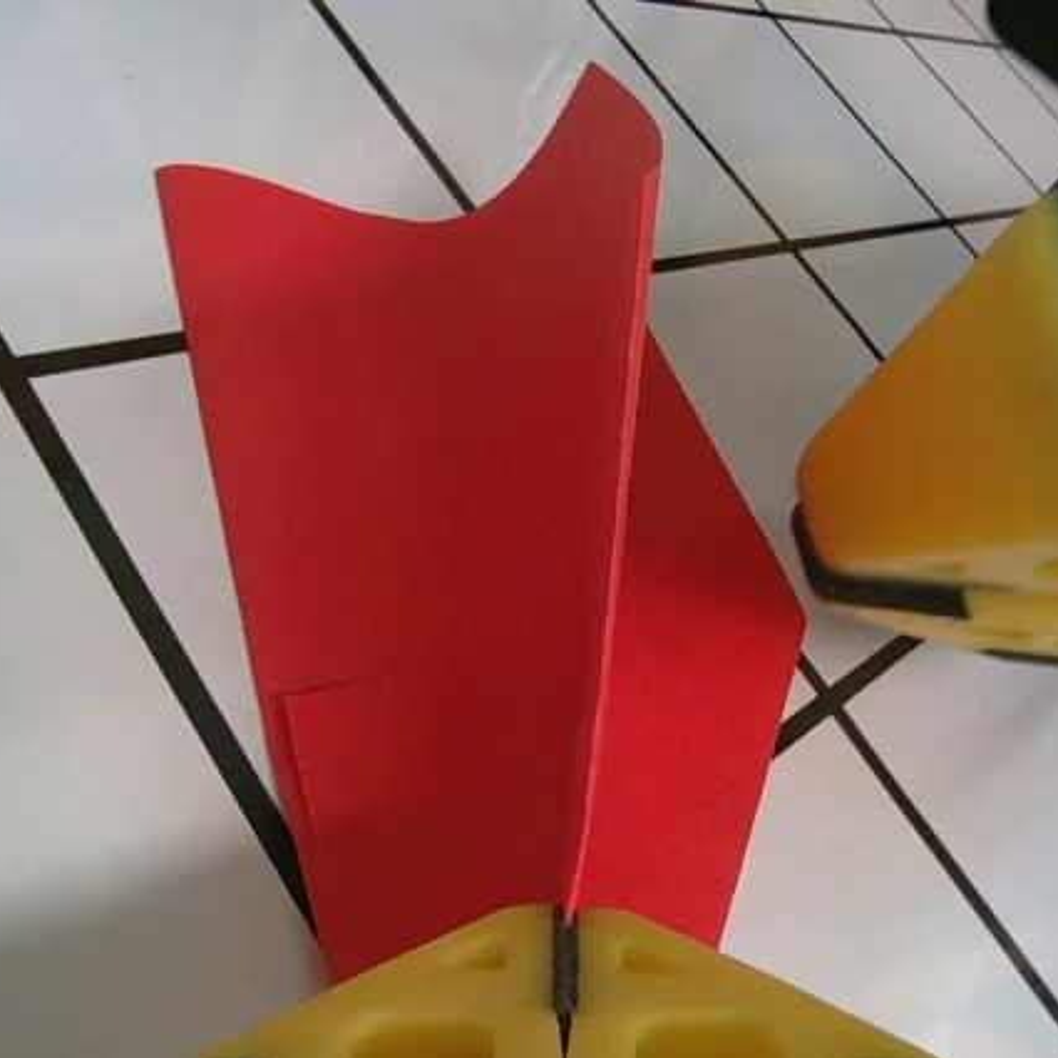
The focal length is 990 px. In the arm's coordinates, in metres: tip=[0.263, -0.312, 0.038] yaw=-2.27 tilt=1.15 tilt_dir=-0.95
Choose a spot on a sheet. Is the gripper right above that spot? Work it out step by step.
Sheet: at (458, 500)
Going straight down, the gripper lands at: (440, 1025)
Offset right in the picture ≈ -0.005 m
Offset up in the picture ≈ 0.074 m
Picture right, in the arm's axes = (cos(yaw), sin(yaw)) = (cos(-2.27), sin(-2.27)) = (-0.644, -0.765)
Picture up, in the arm's axes = (-sin(yaw), cos(yaw)) = (0.765, -0.644)
Move = offset right × picture right + offset up × picture up = -0.005 × (-0.644, -0.765) + 0.074 × (0.765, -0.644) = (0.060, -0.044) m
Target = tip + move = (0.263, -0.312) + (0.060, -0.044) = (0.323, -0.356) m
Length of the move = √(0.060² + (-0.044)²) = 0.074 m
Lined up (within 0.02 m)? 0.074 ≥ 0.02, so no
